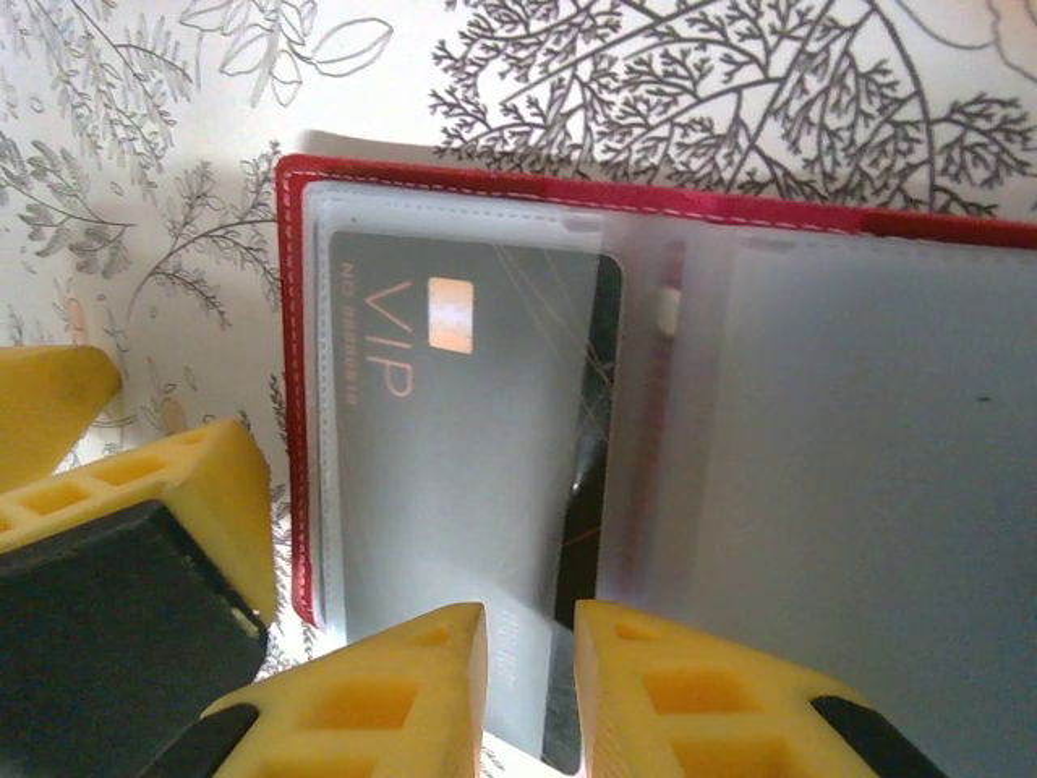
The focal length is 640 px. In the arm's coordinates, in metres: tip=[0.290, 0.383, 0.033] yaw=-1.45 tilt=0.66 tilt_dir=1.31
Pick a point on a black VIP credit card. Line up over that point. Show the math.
Black VIP credit card: pixel (473, 349)
Spot straight below the gripper: (580, 588)
Offset right in the image ≈ -0.020 m
Offset up in the image ≈ 0.039 m
Image right, in the arm's axes = (cos(yaw), sin(yaw)) = (cos(-1.45), sin(-1.45)) = (0.121, -0.993)
Image up, in the arm's axes = (-sin(yaw), cos(yaw)) = (0.993, 0.121)
Move = offset right × image right + offset up × image up = -0.020 × (0.121, -0.993) + 0.039 × (0.993, 0.121) = (0.036, 0.025) m
Goal = tip + move = (0.290, 0.383) + (0.036, 0.025) = (0.326, 0.408) m
Distance to move = √(0.036² + 0.025²) = 0.044 m
Lined up already (within 0.02 m)? 0.044 ≥ 0.02, so no
